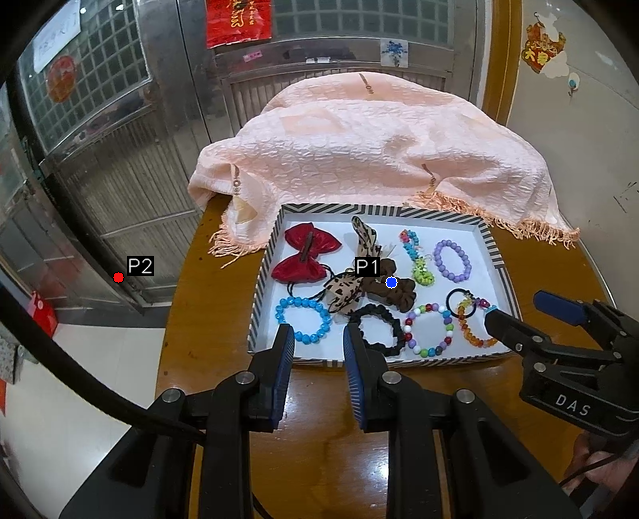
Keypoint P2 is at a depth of one thousand forty-eight millimetres.
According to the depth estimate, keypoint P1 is two hundred seventy-eight millimetres from the camera.
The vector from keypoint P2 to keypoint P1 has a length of one thousand four hundred forty-eight millimetres.
